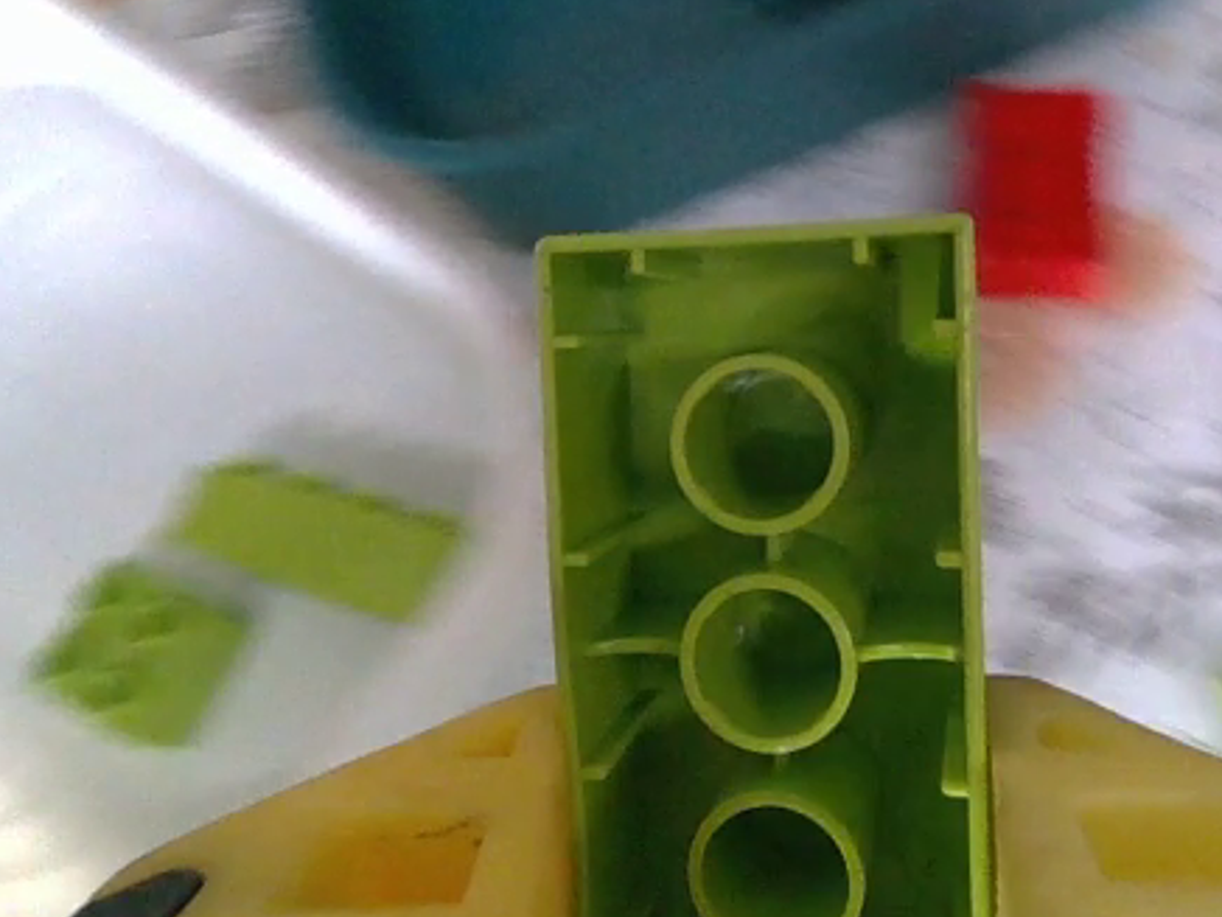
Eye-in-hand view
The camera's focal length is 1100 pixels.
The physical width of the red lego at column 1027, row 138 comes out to 1.2 inches.
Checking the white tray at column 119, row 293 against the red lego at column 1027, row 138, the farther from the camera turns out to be the white tray.
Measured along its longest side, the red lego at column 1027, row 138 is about 1.9 inches.
